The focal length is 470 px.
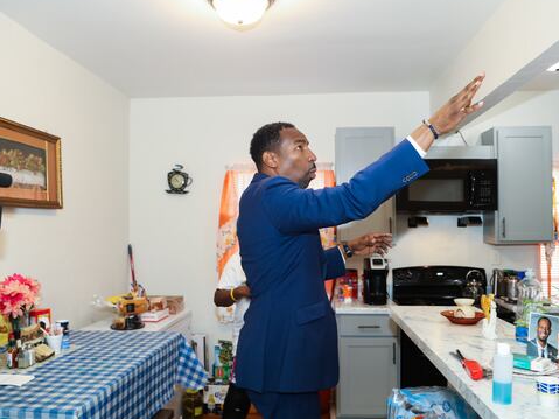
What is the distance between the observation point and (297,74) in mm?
3434

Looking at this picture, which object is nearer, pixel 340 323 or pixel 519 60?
pixel 519 60

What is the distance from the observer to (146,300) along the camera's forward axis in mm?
3131

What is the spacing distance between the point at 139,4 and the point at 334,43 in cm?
116

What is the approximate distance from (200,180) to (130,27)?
159 cm

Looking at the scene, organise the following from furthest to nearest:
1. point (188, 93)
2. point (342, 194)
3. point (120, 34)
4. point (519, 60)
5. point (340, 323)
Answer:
point (188, 93) > point (340, 323) > point (120, 34) > point (519, 60) > point (342, 194)

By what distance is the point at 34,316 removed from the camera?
2.40 meters

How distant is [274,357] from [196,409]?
217cm

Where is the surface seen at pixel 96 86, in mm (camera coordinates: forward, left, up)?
(3466, 1348, 900)

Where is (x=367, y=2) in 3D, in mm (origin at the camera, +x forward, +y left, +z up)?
(2357, -434, 1024)

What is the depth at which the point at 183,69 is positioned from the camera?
334 cm

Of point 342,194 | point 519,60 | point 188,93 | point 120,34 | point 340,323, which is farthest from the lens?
point 188,93

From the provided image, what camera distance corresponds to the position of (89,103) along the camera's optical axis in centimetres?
337

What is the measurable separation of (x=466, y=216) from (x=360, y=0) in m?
2.12

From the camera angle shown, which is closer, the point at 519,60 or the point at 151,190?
the point at 519,60

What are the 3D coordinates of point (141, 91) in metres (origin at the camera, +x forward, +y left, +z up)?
(3.89, 1.14, 0.97)

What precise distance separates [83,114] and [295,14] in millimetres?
1697

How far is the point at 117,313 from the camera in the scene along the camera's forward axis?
10.5ft

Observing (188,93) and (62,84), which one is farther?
(188,93)

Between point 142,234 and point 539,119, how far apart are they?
3.42m

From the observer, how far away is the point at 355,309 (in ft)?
10.8

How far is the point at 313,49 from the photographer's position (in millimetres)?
2974

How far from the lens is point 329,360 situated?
5.17 feet
